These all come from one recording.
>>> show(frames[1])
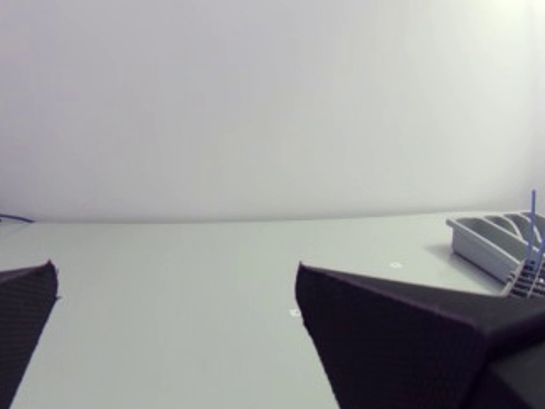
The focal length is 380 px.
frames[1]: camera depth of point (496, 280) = 21.6 in
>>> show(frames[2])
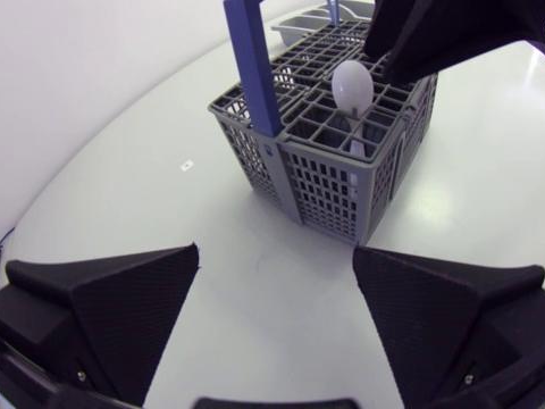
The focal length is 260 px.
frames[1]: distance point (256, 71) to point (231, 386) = 23.9 in
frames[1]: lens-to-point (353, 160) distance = 33.6 in
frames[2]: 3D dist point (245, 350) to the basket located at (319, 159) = 6.7 in
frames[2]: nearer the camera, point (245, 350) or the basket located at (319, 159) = the basket located at (319, 159)
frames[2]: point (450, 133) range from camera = 10.6 in
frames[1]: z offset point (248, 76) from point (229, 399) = 17.1 in
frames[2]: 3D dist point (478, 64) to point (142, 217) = 26.4 in
